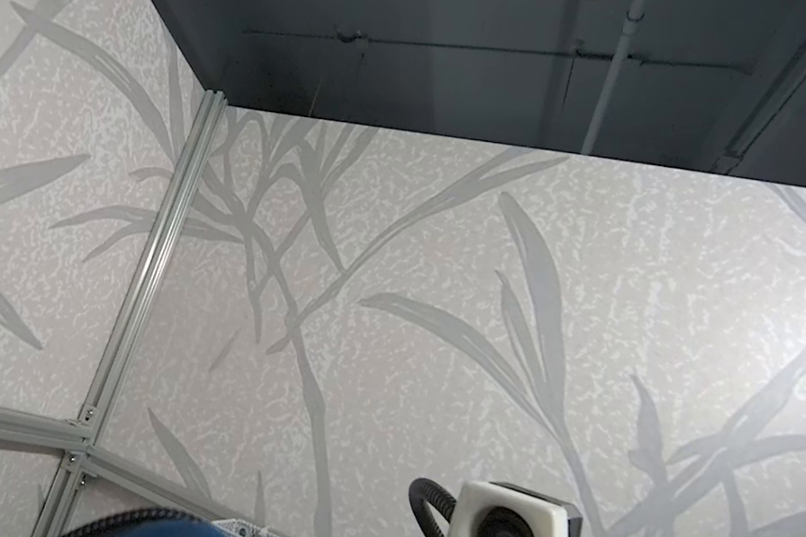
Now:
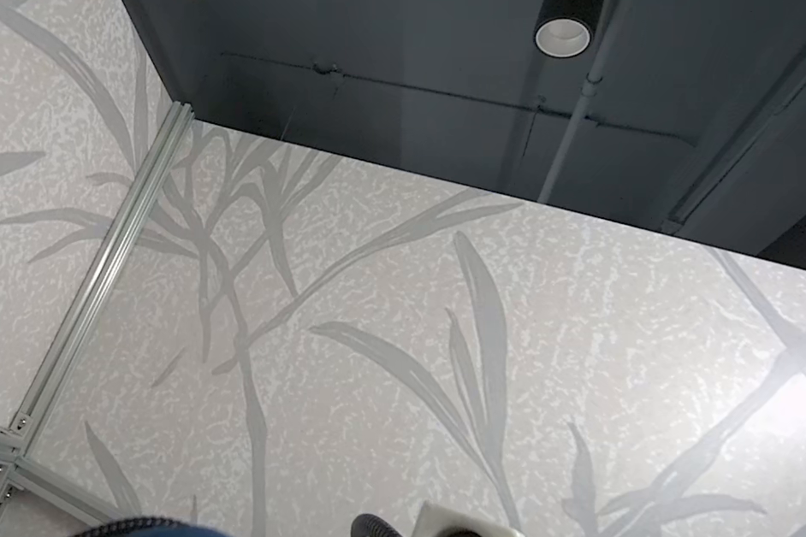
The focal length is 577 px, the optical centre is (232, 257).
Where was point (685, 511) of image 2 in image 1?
[759, 454]
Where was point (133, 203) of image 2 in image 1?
[175, 195]
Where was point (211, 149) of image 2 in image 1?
[247, 133]
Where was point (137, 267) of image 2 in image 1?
[184, 256]
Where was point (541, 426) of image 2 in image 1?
[601, 380]
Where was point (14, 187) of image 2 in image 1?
[63, 191]
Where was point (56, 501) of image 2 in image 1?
[128, 485]
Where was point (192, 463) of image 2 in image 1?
[254, 440]
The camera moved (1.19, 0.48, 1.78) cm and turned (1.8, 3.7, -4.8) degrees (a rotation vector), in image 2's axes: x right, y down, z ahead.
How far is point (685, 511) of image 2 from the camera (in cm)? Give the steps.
Match in image 1: (759, 454)
Lens distortion: small, but non-square pixels can throw off triangulation
Estimated depth ≈ 61.6 cm
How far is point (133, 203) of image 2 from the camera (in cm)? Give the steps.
Match in image 1: (175, 195)
Lens distortion: small
Corrected for the turn = (175, 195) rotated by (-1.8, -3.7, 4.8) degrees = (142, 207)
Shift in x = 142 - 133 = 9 px, too small to triangulate
Estimated depth ≈ 91.8 cm
